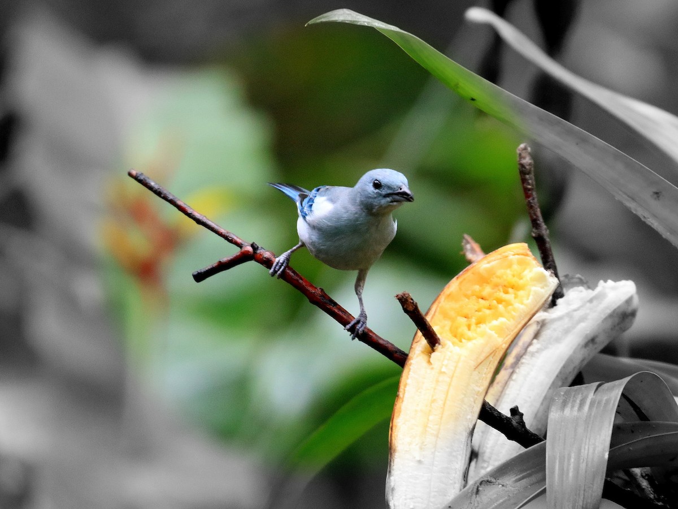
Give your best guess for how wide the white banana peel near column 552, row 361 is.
The span of the white banana peel near column 552, row 361 from edge to edge is 3.7 centimeters.
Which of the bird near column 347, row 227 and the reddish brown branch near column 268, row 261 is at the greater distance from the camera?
Of the bird near column 347, row 227 and the reddish brown branch near column 268, row 261, the one sitting further away is the bird.
